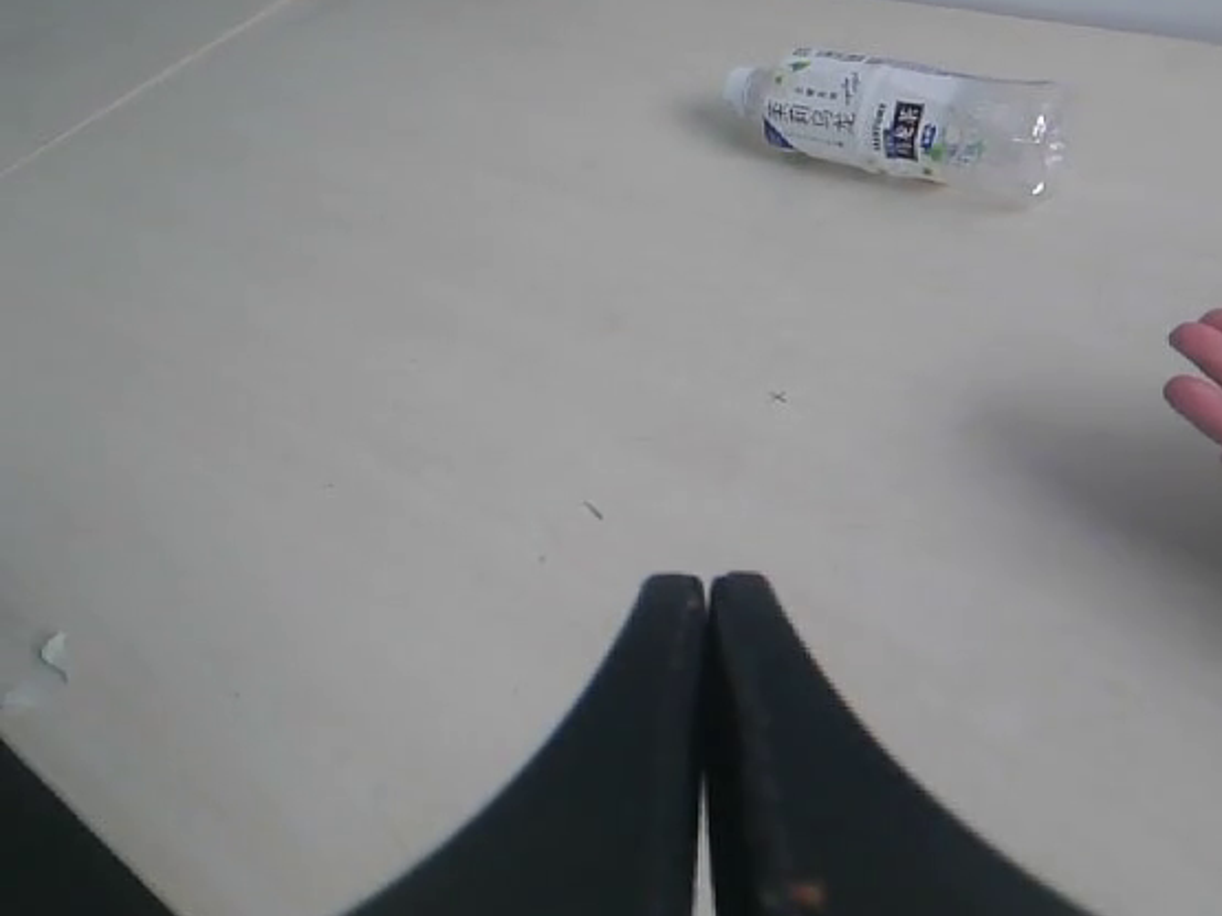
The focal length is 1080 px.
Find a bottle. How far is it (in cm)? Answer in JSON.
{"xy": [873, 113], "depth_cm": 59.2}
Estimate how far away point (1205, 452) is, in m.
0.46
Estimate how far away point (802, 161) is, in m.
0.66
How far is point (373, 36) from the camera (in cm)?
89.0
